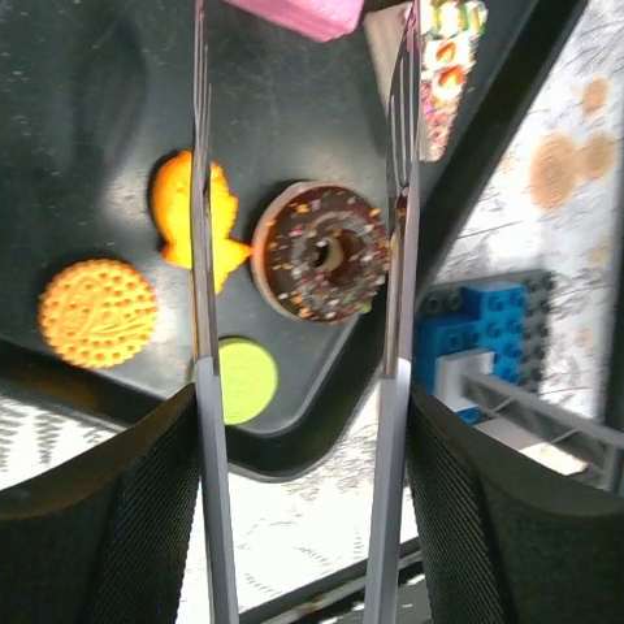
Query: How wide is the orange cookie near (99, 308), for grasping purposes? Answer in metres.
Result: 0.046
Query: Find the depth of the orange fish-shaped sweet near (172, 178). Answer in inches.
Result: 9.1
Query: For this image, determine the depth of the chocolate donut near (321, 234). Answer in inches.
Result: 10.1
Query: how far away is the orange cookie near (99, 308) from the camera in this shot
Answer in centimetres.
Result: 23.7
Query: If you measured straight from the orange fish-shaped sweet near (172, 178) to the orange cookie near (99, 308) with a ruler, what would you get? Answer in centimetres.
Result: 6.3
